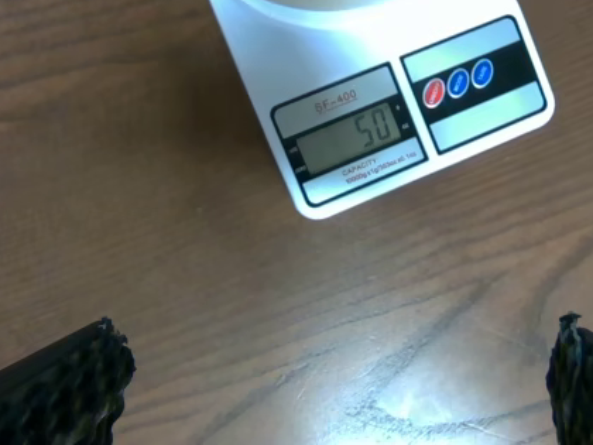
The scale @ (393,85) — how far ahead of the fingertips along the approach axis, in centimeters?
16.6 centimeters.
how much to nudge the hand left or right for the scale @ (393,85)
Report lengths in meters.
Right 0.027 meters.
